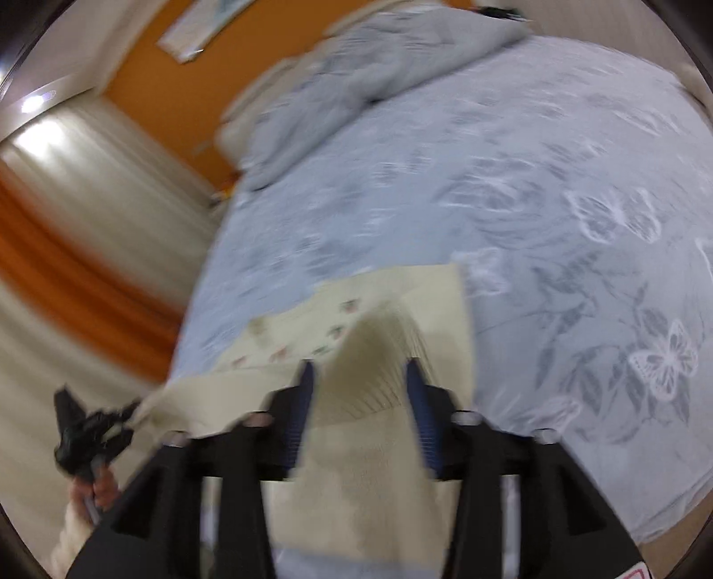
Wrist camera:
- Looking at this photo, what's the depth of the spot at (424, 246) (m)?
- 0.339 metres
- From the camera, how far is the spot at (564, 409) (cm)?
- 15.6 centimetres
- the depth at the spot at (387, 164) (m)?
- 0.517 metres
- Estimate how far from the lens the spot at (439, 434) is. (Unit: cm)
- 7.2 centimetres
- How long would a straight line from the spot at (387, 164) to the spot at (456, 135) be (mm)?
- 155 millimetres
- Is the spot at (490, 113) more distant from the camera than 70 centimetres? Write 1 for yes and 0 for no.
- 0
